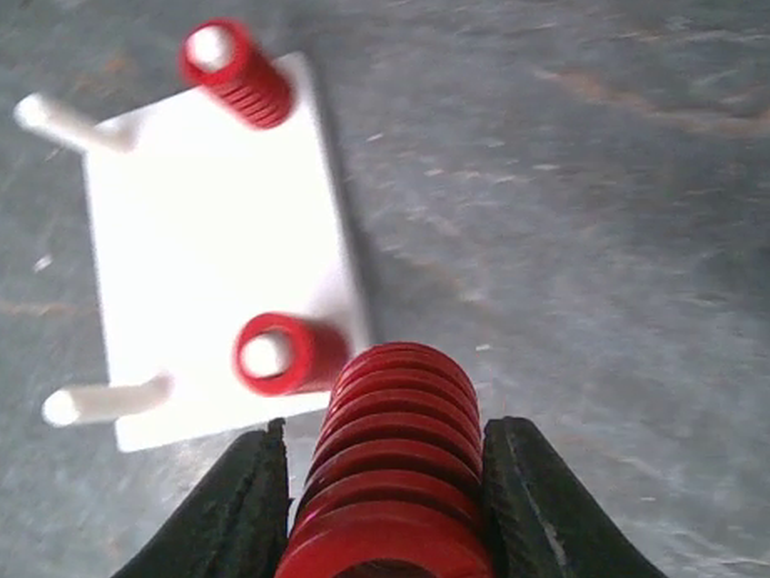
<question>Could you tell me whether the red spring seen at (222,60) would fit into a gap 1.5 cm wide?</question>
<answer>No</answer>
<question>Which of the white base plate seen at (214,221) and the red spring seen at (222,60) is at the greater distance from the camera? Reply in plain English.</question>
<answer>Measured from the camera, the farther of the white base plate seen at (214,221) and the red spring seen at (222,60) is the white base plate.</answer>
